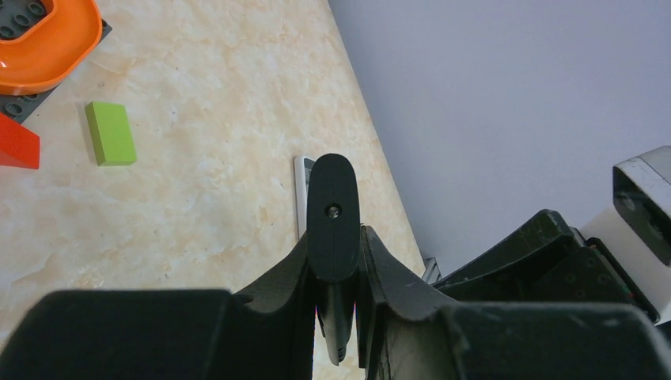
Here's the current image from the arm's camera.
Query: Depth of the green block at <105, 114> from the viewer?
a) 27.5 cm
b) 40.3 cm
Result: a
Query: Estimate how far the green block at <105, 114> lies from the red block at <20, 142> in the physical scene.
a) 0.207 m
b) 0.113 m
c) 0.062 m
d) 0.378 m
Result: c
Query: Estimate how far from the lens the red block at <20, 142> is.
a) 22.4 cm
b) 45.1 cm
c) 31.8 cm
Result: a
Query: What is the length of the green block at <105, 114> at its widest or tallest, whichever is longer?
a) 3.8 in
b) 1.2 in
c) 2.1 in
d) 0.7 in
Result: c
